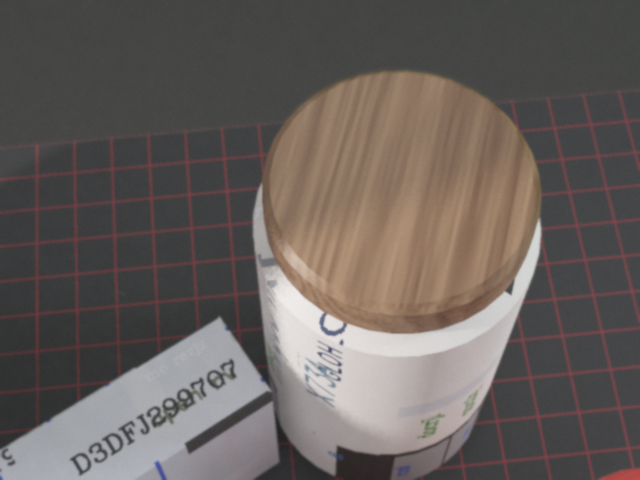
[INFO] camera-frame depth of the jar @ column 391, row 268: 10.4 in
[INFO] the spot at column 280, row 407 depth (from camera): 14.6 in
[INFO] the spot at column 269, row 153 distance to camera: 11.0 in
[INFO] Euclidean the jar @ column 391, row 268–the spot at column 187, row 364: 3.5 in
